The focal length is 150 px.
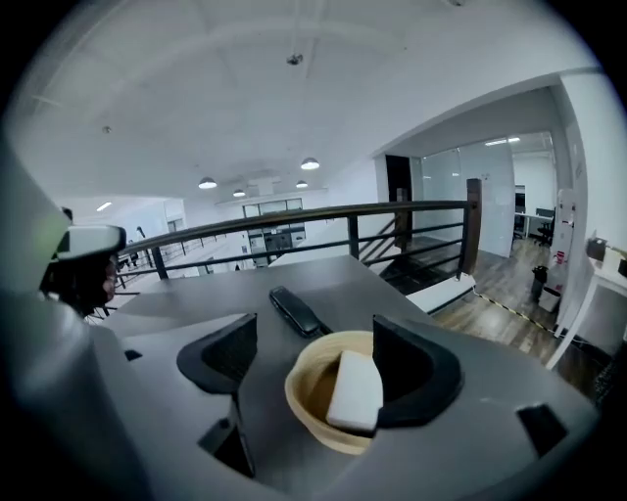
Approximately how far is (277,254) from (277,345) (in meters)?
0.719

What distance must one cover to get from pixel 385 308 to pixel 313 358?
10.50 inches

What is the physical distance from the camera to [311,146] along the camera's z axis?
4.990 metres

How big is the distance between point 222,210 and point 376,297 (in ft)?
30.397

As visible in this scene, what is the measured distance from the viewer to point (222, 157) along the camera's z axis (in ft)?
14.643

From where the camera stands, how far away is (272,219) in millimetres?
867

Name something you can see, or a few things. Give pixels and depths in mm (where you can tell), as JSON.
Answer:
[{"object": "tan bowl", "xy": [299, 396]}, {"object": "white packet", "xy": [355, 391]}, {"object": "remote", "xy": [297, 312], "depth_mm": 332}]

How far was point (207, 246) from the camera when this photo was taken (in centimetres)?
610.2

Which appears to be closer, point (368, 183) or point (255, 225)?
point (255, 225)

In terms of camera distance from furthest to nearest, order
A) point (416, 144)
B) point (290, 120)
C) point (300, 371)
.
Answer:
1. point (290, 120)
2. point (416, 144)
3. point (300, 371)

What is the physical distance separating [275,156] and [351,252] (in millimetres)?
6041

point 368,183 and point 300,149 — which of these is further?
point 300,149

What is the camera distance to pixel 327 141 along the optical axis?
187.24 inches

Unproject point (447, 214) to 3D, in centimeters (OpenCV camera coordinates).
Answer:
(340.2, -81.7, 304.1)

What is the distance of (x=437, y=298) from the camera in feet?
4.228

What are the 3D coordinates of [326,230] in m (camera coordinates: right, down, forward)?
(0.199, -0.275, 2.520)

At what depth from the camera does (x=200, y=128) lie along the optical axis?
2.614m

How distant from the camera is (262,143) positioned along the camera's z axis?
427.5 centimetres
